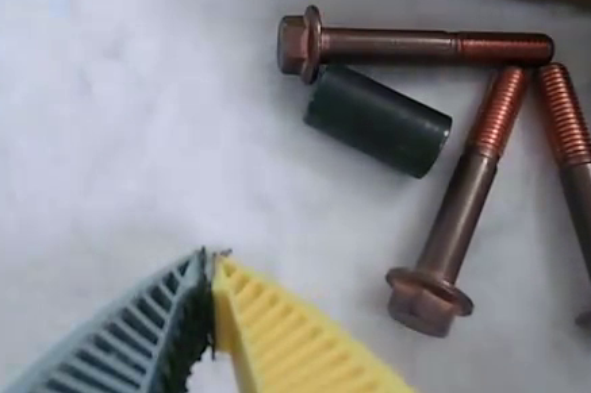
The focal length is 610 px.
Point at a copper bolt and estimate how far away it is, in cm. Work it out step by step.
Location: (307, 45)
Opposite edges: (277, 44), (552, 44)
Size in the image = 552 - 277 = 275 px
Real size ~ 7.6 cm
Depth = focal length * real size / size in the image = 610 * 7.6 / 275 = 16.9 cm
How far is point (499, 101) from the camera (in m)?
0.162
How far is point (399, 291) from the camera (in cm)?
14.4
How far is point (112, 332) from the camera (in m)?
0.104
